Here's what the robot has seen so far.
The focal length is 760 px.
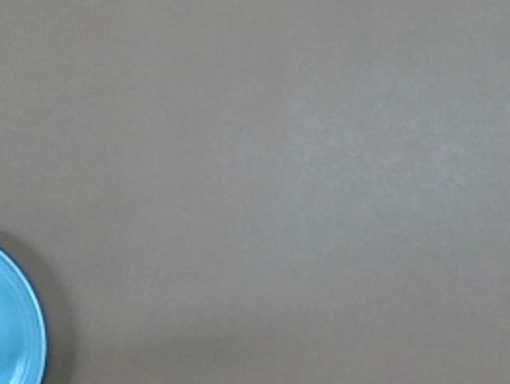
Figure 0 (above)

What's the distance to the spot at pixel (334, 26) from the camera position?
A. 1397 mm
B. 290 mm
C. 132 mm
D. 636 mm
D.
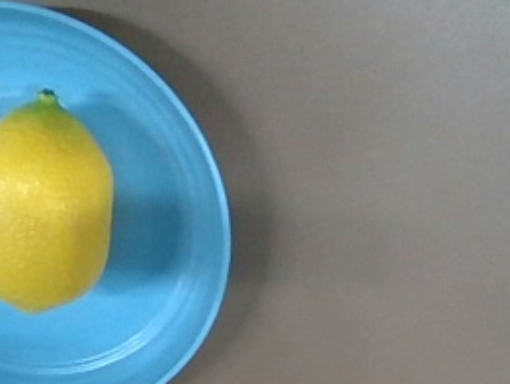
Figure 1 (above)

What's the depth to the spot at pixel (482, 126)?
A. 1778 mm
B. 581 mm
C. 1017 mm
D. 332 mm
D.
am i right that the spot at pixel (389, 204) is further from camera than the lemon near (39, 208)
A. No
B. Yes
B.
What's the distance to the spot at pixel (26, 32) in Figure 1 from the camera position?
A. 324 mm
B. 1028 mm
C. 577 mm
A.
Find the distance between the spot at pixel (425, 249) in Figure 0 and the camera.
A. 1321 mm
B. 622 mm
B.
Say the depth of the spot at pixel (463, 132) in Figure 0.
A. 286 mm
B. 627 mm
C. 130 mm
B.
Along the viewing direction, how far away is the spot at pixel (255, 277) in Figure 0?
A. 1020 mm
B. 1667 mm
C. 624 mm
C.
